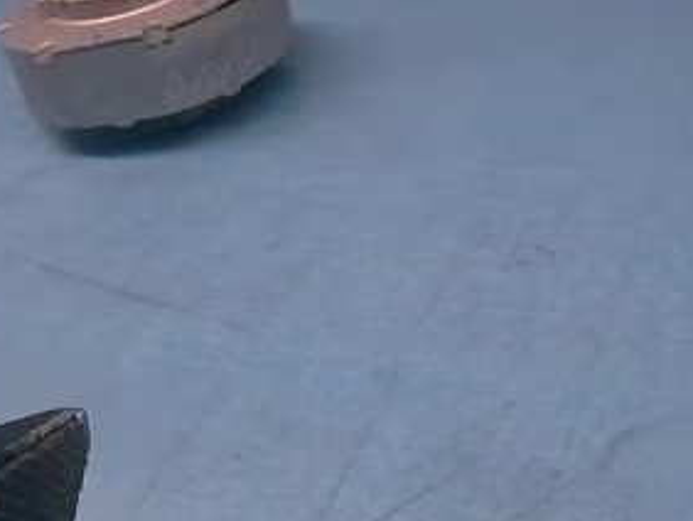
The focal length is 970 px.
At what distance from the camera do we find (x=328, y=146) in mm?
297

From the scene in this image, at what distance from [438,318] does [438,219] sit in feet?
0.131

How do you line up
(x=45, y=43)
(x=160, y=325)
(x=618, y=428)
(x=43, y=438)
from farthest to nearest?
(x=45, y=43) → (x=160, y=325) → (x=618, y=428) → (x=43, y=438)

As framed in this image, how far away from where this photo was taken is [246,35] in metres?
0.315

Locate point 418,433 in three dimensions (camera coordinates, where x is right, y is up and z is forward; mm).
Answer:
(15, -35, 196)

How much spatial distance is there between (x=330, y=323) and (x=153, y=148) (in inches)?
4.60

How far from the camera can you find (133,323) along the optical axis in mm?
244

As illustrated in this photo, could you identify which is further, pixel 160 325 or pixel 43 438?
pixel 160 325

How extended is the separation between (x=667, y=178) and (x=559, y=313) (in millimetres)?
58

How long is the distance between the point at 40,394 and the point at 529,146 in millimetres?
148

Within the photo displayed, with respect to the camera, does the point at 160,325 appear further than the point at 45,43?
No

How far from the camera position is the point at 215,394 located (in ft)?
0.711

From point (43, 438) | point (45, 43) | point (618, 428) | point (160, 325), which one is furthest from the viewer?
point (45, 43)

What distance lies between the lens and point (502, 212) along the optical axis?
25.3 centimetres

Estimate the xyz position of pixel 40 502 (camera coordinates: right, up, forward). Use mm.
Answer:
(-28, -22, 87)

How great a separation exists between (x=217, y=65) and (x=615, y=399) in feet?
0.576

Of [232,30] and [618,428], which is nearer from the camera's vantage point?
[618,428]

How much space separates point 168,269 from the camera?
26.1 centimetres

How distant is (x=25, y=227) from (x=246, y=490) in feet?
0.450

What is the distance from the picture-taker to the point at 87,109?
1.026 feet

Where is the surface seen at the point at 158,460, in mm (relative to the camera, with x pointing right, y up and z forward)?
(-40, -43, 203)

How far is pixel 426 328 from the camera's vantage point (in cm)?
22.2

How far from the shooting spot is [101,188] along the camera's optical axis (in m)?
0.303
